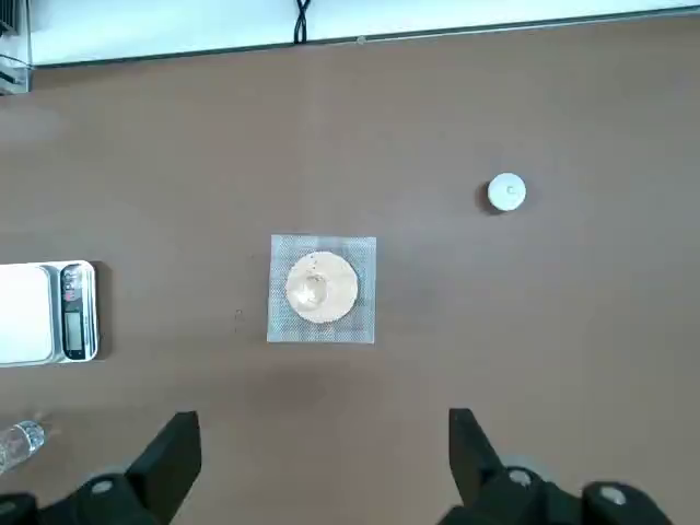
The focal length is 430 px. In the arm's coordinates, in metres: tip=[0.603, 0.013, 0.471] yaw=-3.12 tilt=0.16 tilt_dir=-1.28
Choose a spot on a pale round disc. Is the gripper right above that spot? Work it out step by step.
Pale round disc: pixel (322, 281)
Spot straight below the gripper: (357, 321)
Gap right in the image ≈ -0.041 m
Gap up in the image ≈ 0.046 m
Image right, in the arm's axes = (cos(yaw), sin(yaw)) = (cos(-3.12), sin(-3.12)) = (-1.000, -0.022)
Image up, in the arm's axes = (-sin(yaw), cos(yaw)) = (0.022, -1.000)
Move = gap right × image right + gap up × image up = -0.041 × (-1.000, -0.022) + 0.046 × (0.022, -1.000) = (0.042, -0.045) m
Target = tip + move = (0.603, 0.013) + (0.042, -0.045) = (0.645, -0.032) m
Distance to move = √(0.042² + (-0.045)²) = 0.062 m
Lined up (within 0.02 m)? 0.062 ≥ 0.02, so no
